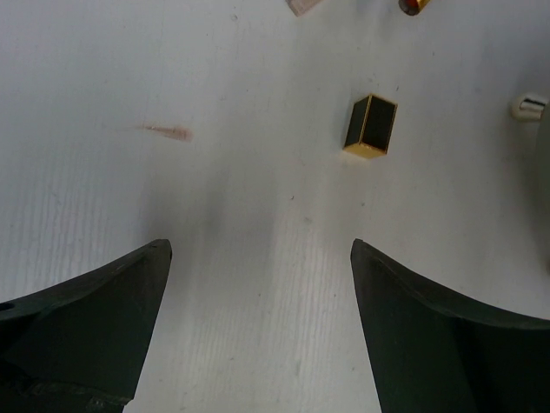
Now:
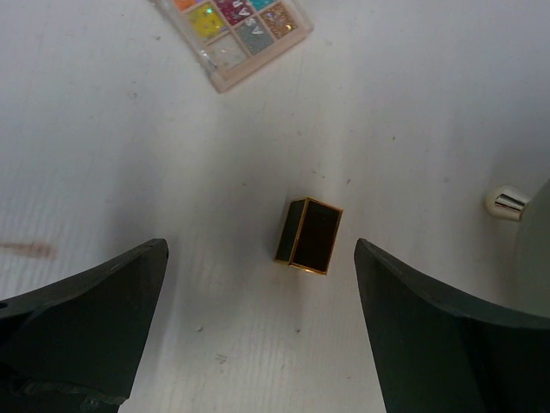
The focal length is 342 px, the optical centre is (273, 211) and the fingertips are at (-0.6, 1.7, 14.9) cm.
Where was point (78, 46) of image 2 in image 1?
out of view
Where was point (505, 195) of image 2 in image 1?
[528, 99]
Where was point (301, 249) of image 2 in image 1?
[367, 131]
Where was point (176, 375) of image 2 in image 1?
[277, 231]
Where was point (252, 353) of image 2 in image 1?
[329, 219]
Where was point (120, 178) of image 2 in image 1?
[229, 82]
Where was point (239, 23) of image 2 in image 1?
out of view
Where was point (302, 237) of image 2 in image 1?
[368, 122]
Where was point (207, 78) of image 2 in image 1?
[287, 3]
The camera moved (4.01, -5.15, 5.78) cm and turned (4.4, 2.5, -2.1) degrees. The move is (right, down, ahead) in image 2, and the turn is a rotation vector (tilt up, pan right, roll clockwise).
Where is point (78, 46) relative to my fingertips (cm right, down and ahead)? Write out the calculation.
In image 1: out of view, so can't triangulate
Depth ≈ 16.3 cm
Right of the camera ≈ -9.5 cm
Down from the camera ≈ -8.0 cm
From the fingertips = (right, down, depth) - fingertips = (-9.5, -8.0, 16.3) - (-0.6, 1.7, 14.9) = (-8.9, -9.7, 1.4) cm
Between the fingers? no
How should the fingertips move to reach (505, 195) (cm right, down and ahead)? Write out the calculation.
In image 1: (528, 99)
Lens distortion: small
Without the rotation = (528, 99) rotated by (-4.4, -2.5, 2.1) degrees = (504, 139)
Disparity in y = 139 - 195 = -56 px
Pixels from centre = 139 - 211 = -72 px
Depth = (focal length * move down - pixels from centre * move ahead) / disparity = (342 * (-5.15) - (-72) * 5.78) / (-56) = (-1761.3 - (-416.16)) / (-56) = -1345.14 / (-56) = 24.0 cm
Right of the camera ≈ 16.5 cm
Down from the camera ≈ -1.1 cm
From the fingertips = (right, down, depth) - fingertips = (16.5, -1.1, 24.0) - (-0.6, 1.7, 14.9) = (17.1, -2.8, 9.1) cm
Between the fingers? no
